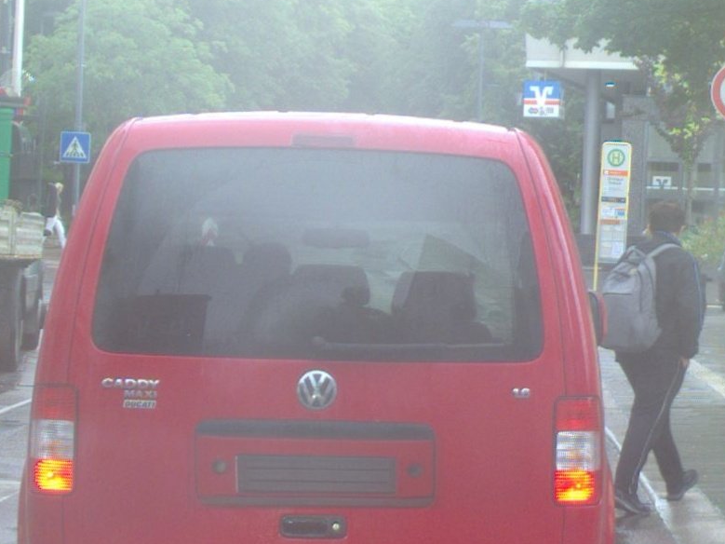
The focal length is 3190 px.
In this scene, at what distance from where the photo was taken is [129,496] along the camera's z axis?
8.63 m

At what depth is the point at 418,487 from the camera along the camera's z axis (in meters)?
8.59

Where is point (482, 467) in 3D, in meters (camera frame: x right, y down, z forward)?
(0.32, 0.52, 8.58)

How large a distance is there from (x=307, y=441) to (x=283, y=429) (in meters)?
0.07

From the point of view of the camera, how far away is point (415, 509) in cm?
857

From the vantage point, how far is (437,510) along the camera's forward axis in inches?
337

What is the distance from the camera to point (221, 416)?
28.2ft

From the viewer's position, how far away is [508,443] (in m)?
8.59

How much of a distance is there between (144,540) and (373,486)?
629 millimetres

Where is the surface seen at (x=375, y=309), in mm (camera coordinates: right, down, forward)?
(36, 101, 8603)

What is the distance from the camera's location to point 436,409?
8548mm

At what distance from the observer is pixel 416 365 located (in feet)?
28.3

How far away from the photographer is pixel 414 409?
856 centimetres

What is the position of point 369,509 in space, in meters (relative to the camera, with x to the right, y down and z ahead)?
(0.02, 0.63, 8.56)
